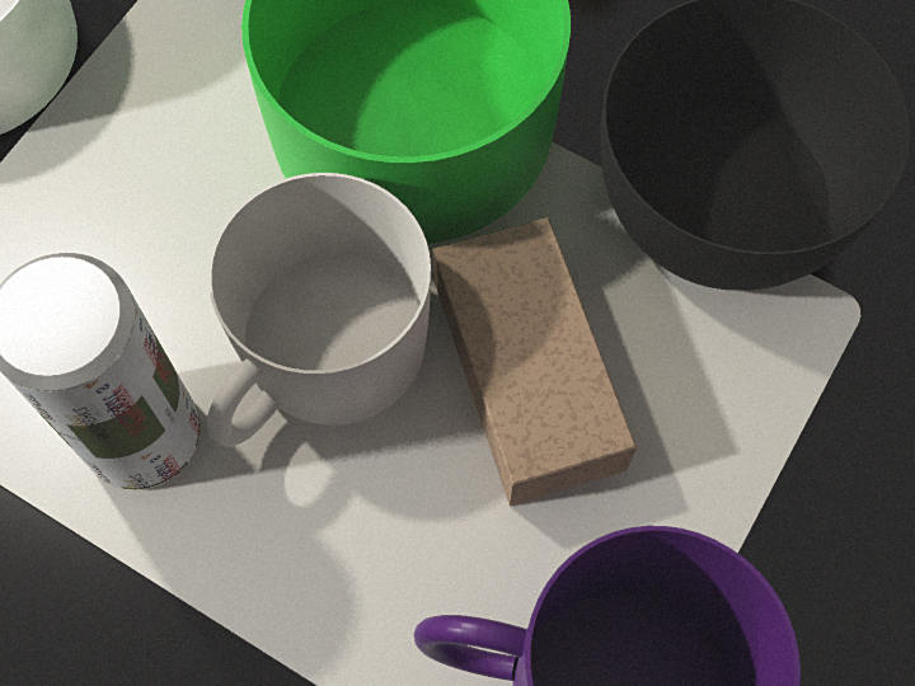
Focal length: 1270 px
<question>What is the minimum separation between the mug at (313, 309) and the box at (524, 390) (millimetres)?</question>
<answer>~8 millimetres.</answer>
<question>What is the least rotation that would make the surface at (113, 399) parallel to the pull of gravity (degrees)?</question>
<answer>~0°.</answer>
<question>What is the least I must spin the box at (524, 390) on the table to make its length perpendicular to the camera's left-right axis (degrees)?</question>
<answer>~17°.</answer>
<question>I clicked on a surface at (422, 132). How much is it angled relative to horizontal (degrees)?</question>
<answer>~0°.</answer>
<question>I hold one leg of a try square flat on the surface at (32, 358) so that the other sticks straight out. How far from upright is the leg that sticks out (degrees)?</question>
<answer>~0°.</answer>
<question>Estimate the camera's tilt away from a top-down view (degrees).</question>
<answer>~22°.</answer>
